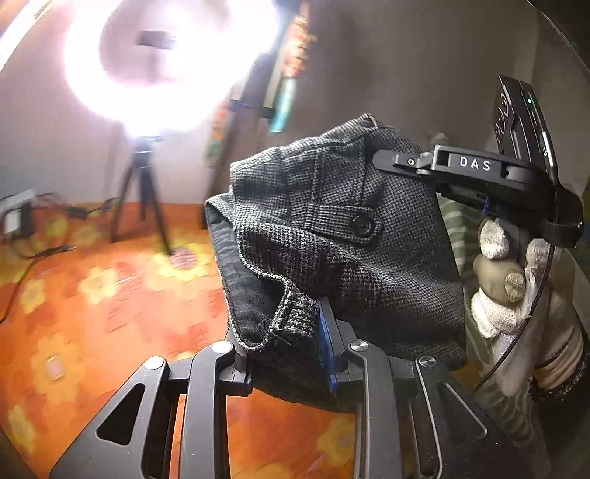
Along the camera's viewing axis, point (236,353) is 7.7 cm out.
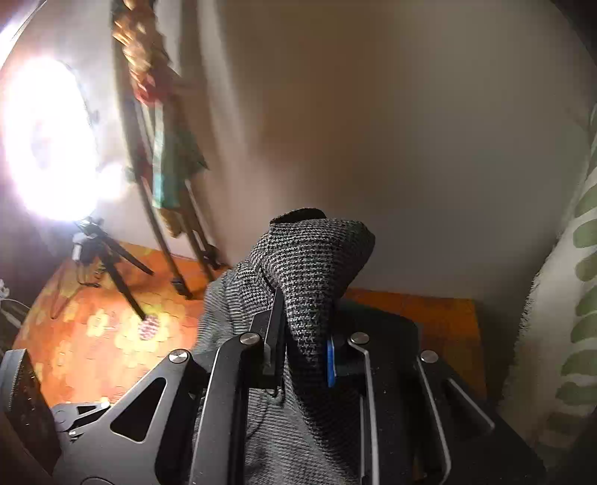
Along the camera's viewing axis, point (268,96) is 19.3 cm out.
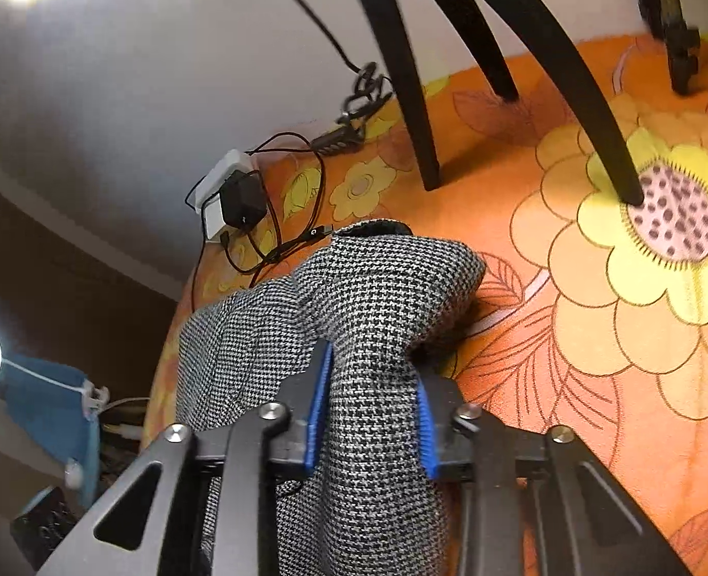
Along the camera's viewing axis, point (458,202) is 16.7 cm out.
